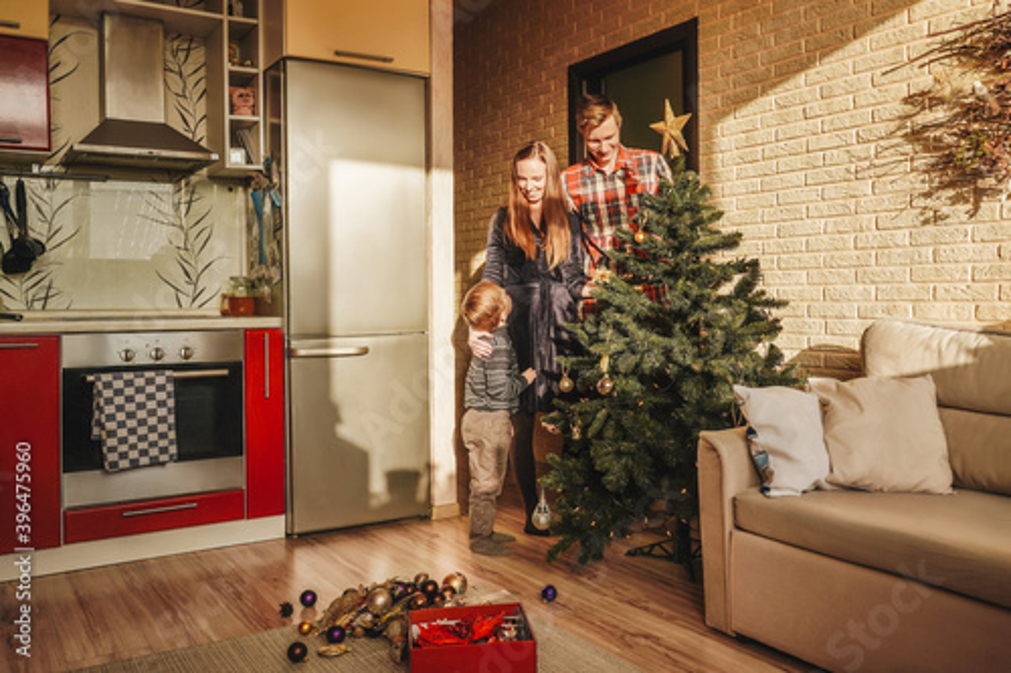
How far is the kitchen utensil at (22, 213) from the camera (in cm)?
348.2
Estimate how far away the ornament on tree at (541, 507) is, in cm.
308.8
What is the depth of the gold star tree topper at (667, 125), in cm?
381.0
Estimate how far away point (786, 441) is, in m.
2.340
